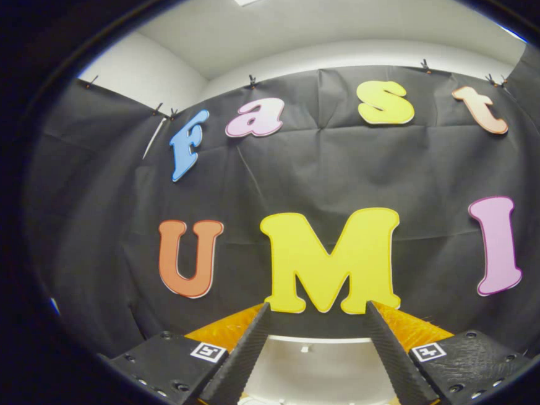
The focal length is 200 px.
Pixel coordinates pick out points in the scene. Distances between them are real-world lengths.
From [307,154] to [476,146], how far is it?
532 millimetres

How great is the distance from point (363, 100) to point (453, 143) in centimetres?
33.3

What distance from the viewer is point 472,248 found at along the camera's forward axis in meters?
0.264

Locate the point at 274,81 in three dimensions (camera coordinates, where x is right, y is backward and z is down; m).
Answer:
(-0.025, -0.732, -0.613)

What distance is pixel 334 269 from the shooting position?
0.419 meters

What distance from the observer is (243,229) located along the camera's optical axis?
552 mm

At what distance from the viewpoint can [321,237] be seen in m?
0.455

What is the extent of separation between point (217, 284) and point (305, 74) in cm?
94.9

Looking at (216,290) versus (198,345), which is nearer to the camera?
(198,345)

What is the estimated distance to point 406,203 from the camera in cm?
39.2

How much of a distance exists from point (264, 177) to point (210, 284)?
0.404 m

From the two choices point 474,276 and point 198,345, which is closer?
point 198,345

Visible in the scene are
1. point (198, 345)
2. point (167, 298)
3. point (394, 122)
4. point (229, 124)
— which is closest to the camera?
point (198, 345)

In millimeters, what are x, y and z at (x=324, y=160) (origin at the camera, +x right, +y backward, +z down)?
(145, -518, -134)

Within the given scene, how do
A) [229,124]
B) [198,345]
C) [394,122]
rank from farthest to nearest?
[229,124] → [394,122] → [198,345]

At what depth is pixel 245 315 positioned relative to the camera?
12.6 centimetres

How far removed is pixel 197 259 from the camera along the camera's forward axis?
0.586 m

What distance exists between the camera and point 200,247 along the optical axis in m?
0.595

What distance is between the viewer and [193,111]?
91.8 centimetres

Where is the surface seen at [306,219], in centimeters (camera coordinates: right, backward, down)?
(9.0, -48.2, 4.9)

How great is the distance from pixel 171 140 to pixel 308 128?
72.1cm

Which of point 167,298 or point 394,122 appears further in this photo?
point 167,298

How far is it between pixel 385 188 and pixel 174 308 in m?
0.829
